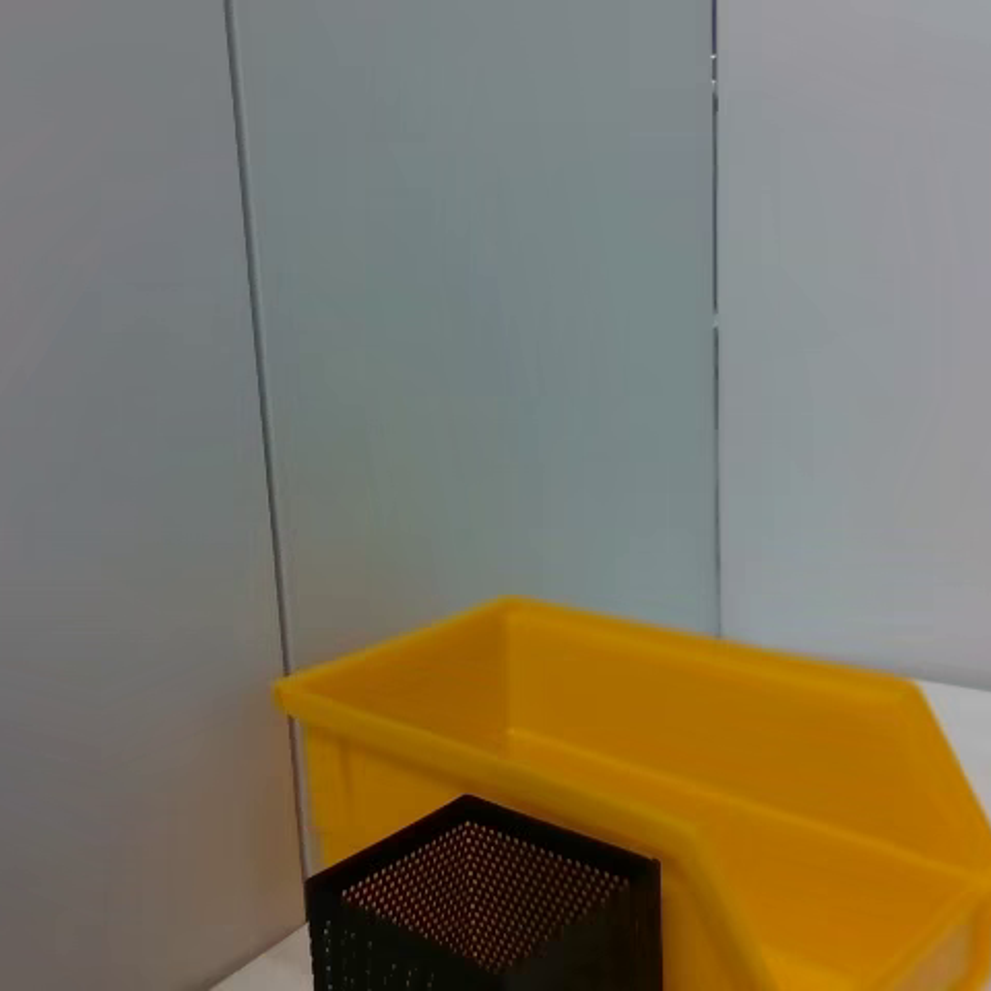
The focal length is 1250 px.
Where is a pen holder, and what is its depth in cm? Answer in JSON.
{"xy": [486, 901], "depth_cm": 40.1}
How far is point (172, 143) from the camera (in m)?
0.444
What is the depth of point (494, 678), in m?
0.557
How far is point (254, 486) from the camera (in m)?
0.493
